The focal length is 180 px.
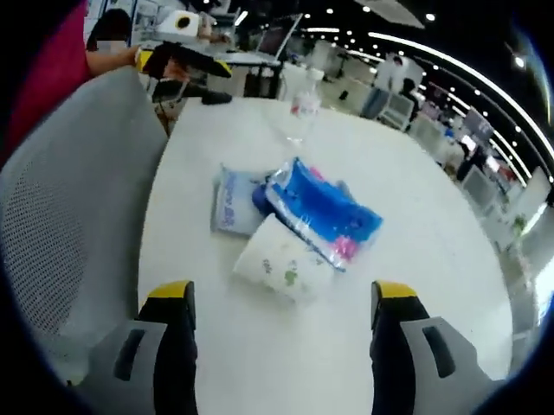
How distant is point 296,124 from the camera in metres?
0.372

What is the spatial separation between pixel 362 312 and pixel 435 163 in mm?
1022

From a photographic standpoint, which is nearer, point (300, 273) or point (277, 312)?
point (300, 273)

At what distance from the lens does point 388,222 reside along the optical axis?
300 millimetres

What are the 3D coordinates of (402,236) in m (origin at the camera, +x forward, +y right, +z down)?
(0.286, 0.228, 0.061)

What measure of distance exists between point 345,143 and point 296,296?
45.5 cm

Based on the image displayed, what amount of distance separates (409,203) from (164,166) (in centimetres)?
52.6

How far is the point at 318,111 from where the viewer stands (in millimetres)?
637

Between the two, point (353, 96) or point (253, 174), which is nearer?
point (253, 174)

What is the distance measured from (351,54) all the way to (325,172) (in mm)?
5214

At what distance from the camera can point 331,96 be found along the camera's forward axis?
4.048m

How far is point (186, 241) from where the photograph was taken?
195 millimetres

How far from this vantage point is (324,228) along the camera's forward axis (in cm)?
20.6

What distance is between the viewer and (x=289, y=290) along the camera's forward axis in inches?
5.80

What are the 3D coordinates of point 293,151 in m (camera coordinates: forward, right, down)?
(0.377, 0.026, -0.111)

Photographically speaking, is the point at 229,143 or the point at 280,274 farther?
the point at 229,143

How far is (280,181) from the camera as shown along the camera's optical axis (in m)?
0.218

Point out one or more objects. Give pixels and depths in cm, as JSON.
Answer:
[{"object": "cup", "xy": [279, 259], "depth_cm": 14.7}, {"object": "table", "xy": [415, 251], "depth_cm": 26.8}]
